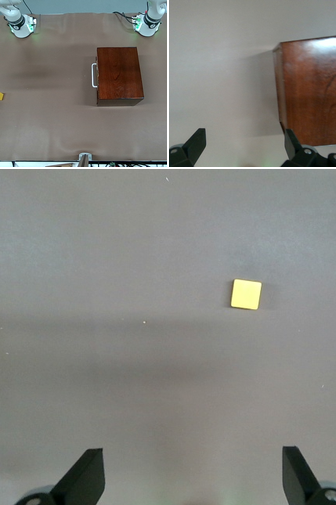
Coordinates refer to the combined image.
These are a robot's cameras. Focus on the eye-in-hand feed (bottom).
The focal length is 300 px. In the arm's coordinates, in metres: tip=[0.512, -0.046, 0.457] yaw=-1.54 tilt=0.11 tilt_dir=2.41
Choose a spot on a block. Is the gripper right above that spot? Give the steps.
Block: at (246, 294)
Going straight down, the gripper lands at: (223, 327)
Error right in the picture ≈ 0.044 m
Error up in the picture ≈ 0.067 m
Picture right, in the arm's axes = (cos(yaw), sin(yaw)) = (cos(-1.54), sin(-1.54)) = (0.031, -1.000)
Picture up, in the arm's axes = (-sin(yaw), cos(yaw)) = (1.000, 0.031)
Move = error right × picture right + error up × picture up = 0.044 × (0.031, -1.000) + 0.067 × (1.000, 0.031) = (0.068, -0.042) m
New position = tip + move = (0.512, -0.046) + (0.068, -0.042) = (0.580, -0.088) m
Distance to move = √(0.068² + (-0.042)²) = 0.080 m
Lined up (within 0.02 m)? 0.080 ≥ 0.02, so no
